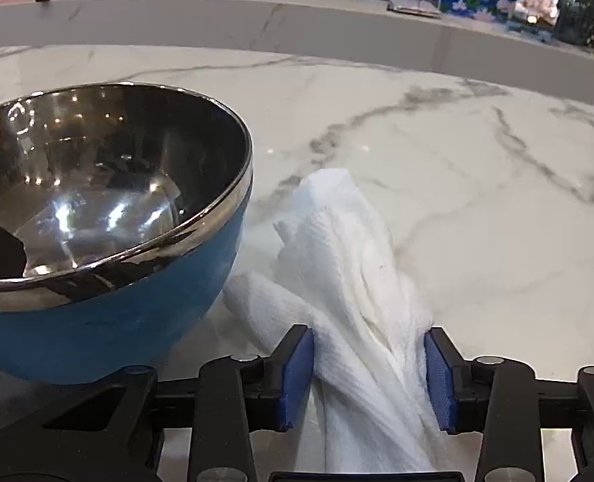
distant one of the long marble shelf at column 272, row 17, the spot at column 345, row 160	The long marble shelf at column 272, row 17
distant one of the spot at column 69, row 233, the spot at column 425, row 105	The spot at column 425, row 105
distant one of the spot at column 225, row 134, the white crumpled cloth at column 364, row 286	The spot at column 225, row 134
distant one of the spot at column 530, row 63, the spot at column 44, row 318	The spot at column 530, row 63
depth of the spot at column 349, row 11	126.6 centimetres
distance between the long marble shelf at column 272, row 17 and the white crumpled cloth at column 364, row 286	134.5 centimetres
